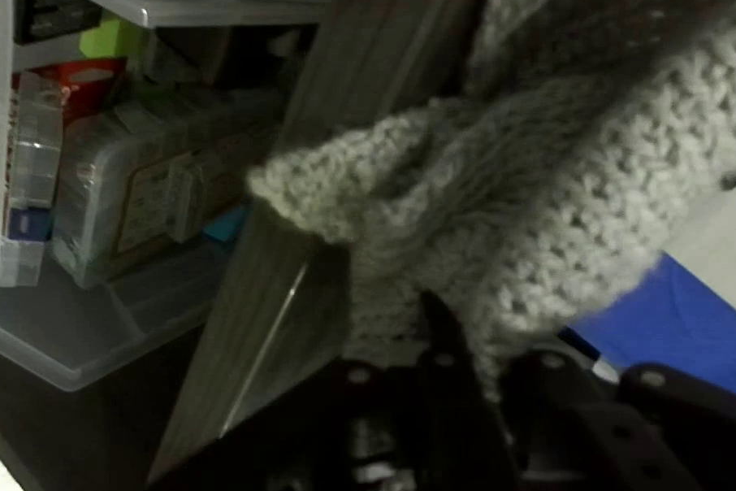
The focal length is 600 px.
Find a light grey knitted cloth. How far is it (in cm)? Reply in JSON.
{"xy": [575, 193], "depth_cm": 11.7}
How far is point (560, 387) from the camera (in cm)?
11.8
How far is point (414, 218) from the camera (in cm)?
14.1
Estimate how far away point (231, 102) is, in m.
0.47
